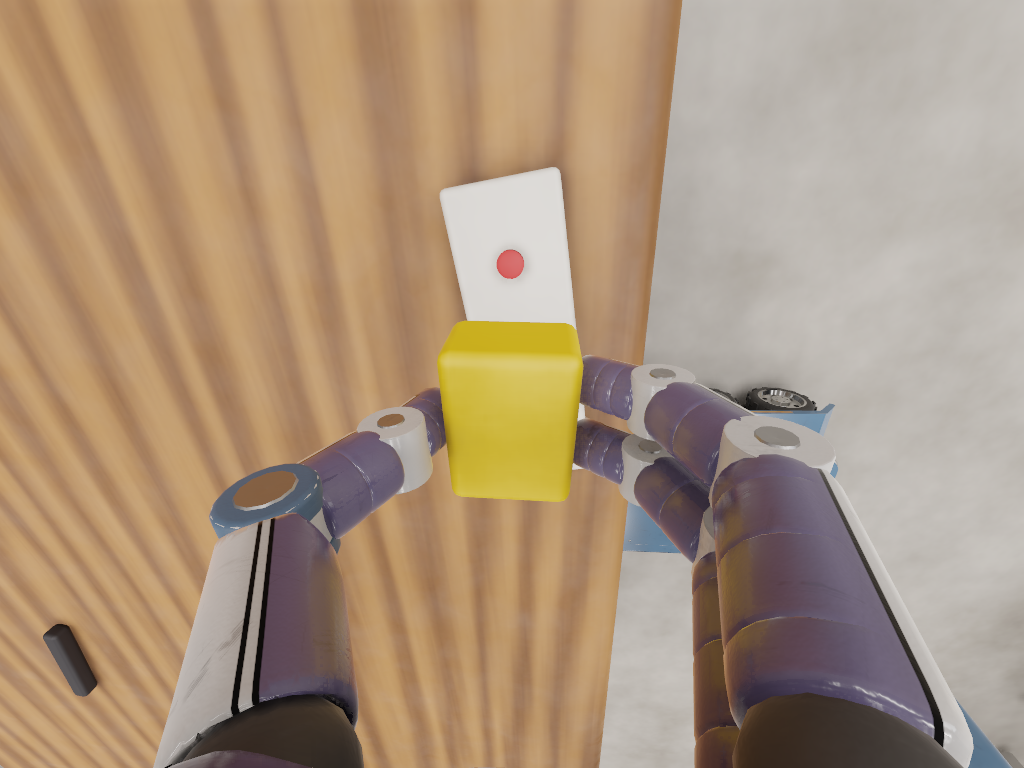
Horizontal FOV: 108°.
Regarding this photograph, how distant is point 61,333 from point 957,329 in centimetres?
176.2

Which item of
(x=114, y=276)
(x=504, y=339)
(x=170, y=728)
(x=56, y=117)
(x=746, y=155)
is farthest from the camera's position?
(x=746, y=155)

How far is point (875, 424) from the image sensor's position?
118.7 cm

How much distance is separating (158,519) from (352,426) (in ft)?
0.820

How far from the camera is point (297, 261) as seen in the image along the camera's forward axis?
0.251 metres

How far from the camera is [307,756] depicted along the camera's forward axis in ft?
0.135

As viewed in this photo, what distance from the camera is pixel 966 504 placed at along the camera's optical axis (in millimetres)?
1288

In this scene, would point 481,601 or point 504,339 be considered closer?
point 504,339

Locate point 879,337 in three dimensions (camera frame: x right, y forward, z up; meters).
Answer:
(1.048, 1.071, 0.133)

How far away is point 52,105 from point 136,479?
29.4 centimetres

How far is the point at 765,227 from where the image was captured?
0.974 m

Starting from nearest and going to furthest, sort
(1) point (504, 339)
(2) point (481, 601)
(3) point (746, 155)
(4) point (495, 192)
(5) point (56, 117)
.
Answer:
(1) point (504, 339), (4) point (495, 192), (5) point (56, 117), (2) point (481, 601), (3) point (746, 155)

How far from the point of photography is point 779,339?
1095 millimetres

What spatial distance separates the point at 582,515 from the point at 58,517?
52.5 cm

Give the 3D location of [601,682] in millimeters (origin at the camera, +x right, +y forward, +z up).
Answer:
(104, 437, -347)

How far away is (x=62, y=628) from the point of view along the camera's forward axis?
46.0 centimetres

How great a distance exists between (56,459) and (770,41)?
1364mm

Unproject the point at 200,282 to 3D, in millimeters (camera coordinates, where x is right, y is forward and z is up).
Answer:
(-218, 262, 71)

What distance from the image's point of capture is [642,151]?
21.0 centimetres

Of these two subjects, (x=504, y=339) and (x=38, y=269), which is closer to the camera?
(x=504, y=339)

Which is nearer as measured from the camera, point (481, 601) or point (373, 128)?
point (373, 128)

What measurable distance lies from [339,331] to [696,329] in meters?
1.071

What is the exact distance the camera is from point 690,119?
889mm
